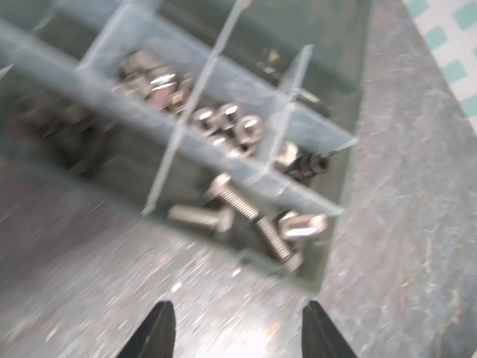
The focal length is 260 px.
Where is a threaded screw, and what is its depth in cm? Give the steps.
Location: (213, 220)
Edge pixels: (168, 216), (233, 220)
Size in pixels = √((233 − 168)² + (220 − 216)²) = 65 px
Real size ≈ 5.3 cm
Distance from the camera = focal length × real size ÷ size in pixels = 260 × 5.3 ÷ 65 = 21.2 cm
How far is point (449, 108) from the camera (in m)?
0.389
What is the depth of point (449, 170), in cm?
35.9
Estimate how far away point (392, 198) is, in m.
0.315
